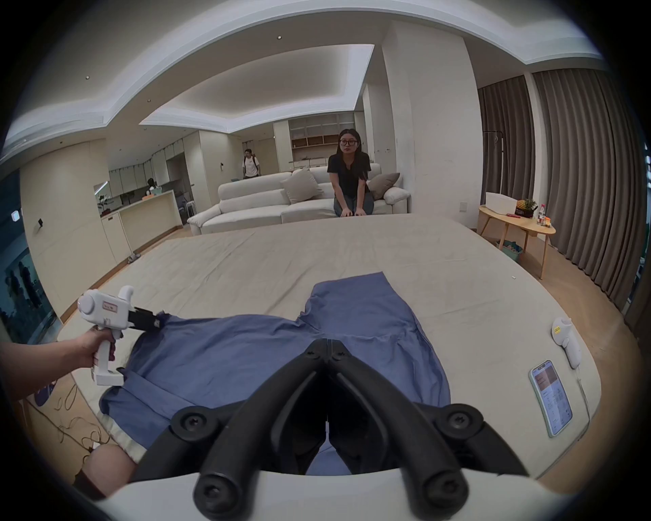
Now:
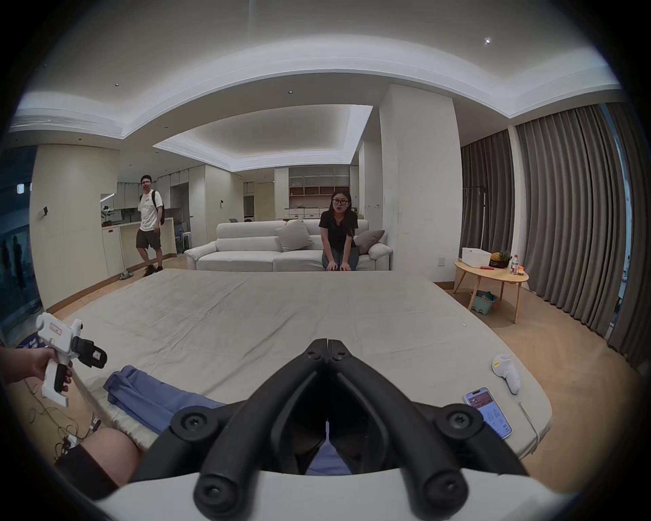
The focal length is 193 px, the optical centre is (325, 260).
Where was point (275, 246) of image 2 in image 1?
[282, 199]
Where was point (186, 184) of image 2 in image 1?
[182, 154]
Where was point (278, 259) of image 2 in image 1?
[286, 211]
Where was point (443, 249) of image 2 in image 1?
[465, 193]
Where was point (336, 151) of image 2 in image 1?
[338, 97]
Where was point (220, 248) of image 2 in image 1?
[224, 209]
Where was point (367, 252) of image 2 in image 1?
[383, 197]
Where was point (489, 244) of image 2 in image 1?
[508, 194]
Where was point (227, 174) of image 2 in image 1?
[223, 136]
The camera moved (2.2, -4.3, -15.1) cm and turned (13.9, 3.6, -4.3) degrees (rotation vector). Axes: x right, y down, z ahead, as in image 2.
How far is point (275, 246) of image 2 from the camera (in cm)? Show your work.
Match in image 1: (282, 199)
Lens distortion: small
Without the rotation = (282, 199) rotated by (-13.9, -3.6, 4.3) degrees = (274, 244)
Disparity in y = 244 - 246 = -2 px, too small to triangulate
Depth by eye ≈ 261.8 cm
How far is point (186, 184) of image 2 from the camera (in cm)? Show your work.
Match in image 1: (182, 154)
Lens distortion: too large to triangulate
Depth by eye ≈ 441.8 cm
